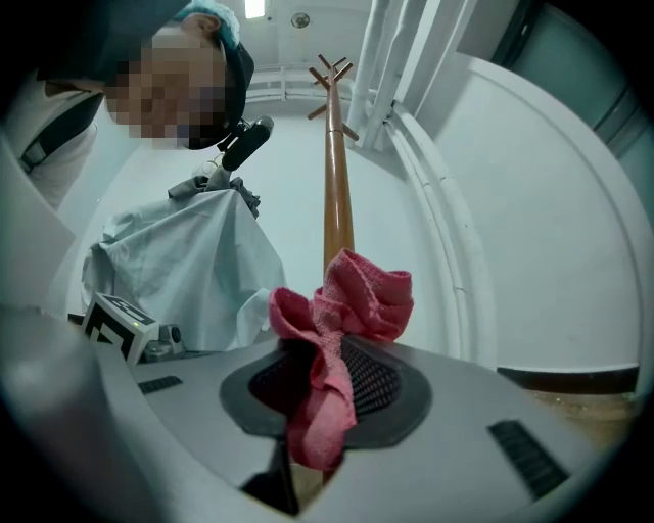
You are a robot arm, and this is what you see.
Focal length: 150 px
camera range to point (x=208, y=325): 19.4 cm
camera range to point (x=297, y=149): 108.0 cm
camera range to point (x=465, y=230): 46.4 cm
camera range to point (x=317, y=250): 84.5 cm
camera range to point (x=423, y=329): 77.1 cm
camera range to point (x=218, y=319): 22.0 cm
camera depth of point (x=389, y=122): 89.5 cm
